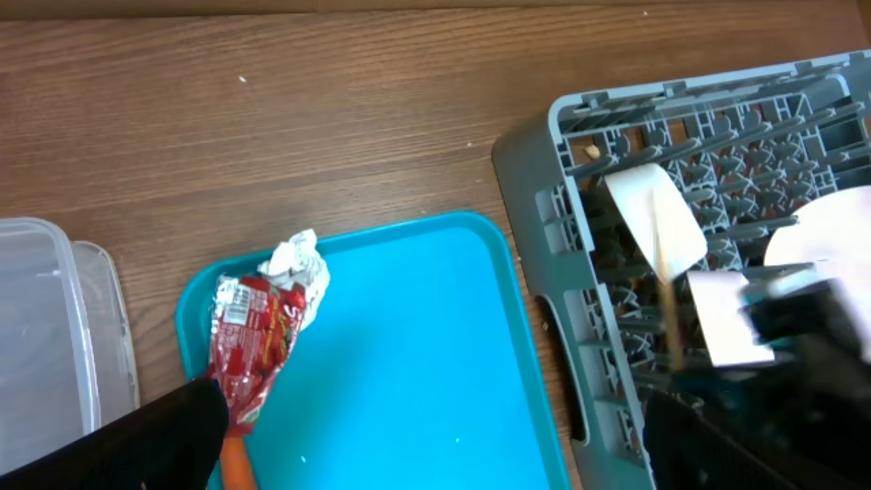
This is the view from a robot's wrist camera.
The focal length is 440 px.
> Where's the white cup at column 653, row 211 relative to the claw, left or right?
right
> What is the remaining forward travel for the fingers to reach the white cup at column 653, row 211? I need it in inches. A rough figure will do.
12
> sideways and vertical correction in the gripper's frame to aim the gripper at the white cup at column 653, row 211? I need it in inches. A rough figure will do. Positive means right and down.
[8, 3]
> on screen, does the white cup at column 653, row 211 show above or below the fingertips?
above
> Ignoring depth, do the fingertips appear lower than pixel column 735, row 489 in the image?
no
